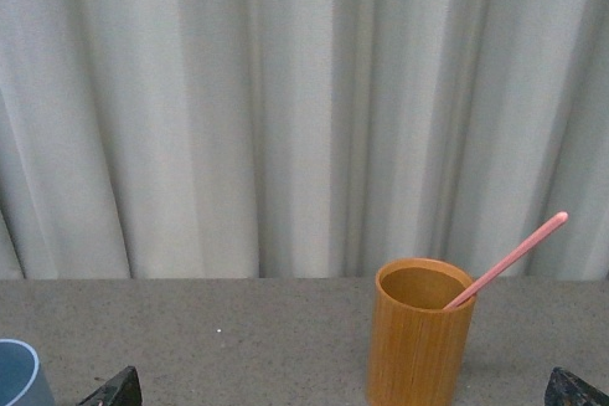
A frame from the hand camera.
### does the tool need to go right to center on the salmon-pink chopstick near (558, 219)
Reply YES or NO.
YES.

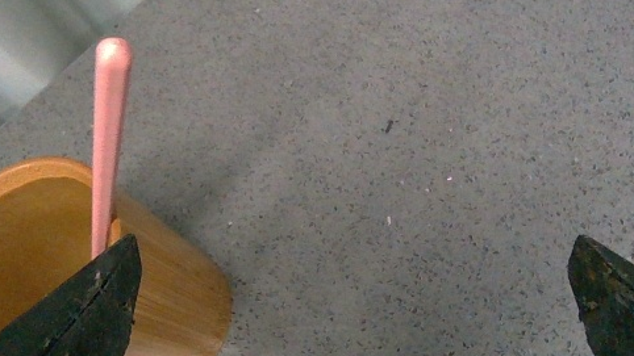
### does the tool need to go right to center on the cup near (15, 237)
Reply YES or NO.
NO.

